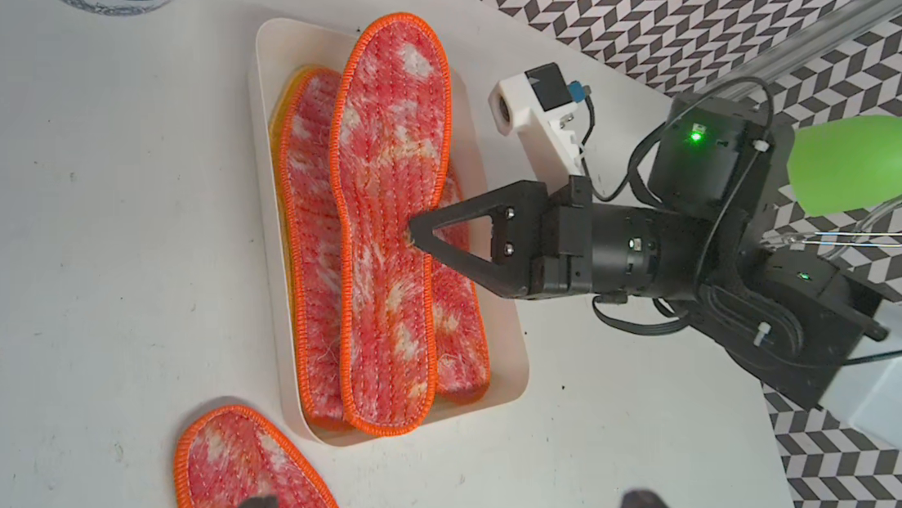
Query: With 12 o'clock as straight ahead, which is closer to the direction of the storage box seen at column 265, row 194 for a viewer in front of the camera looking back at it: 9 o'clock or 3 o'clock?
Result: 3 o'clock
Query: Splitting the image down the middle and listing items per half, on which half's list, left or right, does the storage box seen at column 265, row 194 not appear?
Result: right
